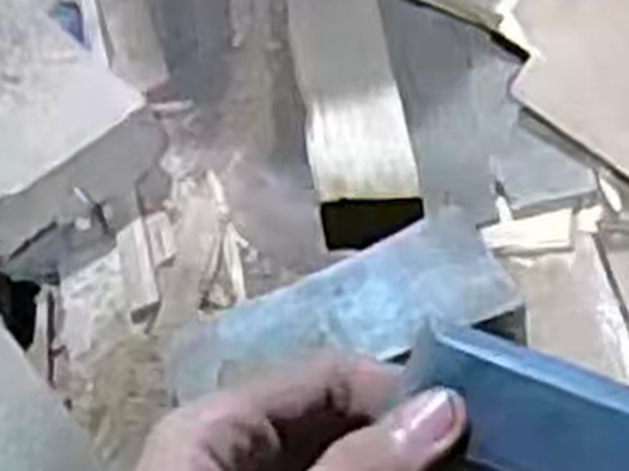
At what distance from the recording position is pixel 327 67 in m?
0.72

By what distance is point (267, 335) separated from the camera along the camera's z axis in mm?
604

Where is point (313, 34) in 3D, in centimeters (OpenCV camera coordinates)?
(0.0, -11.3, 72.9)

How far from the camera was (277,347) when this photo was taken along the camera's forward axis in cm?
60.0

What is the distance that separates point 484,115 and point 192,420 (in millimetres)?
414

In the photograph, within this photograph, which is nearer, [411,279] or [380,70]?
[411,279]

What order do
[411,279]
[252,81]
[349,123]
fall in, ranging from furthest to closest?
[252,81] → [349,123] → [411,279]

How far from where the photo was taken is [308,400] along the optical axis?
1.091 feet

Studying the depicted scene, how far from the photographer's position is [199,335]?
613 mm

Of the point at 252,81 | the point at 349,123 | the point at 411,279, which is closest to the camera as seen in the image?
the point at 411,279

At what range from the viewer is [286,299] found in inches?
24.31

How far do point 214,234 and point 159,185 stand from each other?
0.06 metres

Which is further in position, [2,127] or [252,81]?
[252,81]

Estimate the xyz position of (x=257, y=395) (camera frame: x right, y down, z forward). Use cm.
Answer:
(-1.4, 4.0, 32.9)

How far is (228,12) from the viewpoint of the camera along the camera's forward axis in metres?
0.80

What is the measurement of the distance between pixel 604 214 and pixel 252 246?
0.605 ft

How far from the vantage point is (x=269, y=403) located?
329 millimetres

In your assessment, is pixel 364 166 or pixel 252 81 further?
pixel 252 81

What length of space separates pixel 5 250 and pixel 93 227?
0.05 meters

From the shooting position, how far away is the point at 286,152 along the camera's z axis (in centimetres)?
73.4

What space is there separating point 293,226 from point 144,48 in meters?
0.16

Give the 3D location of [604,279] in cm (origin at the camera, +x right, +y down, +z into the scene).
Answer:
(14.4, 2.2, 64.5)

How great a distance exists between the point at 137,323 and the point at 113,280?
36 millimetres
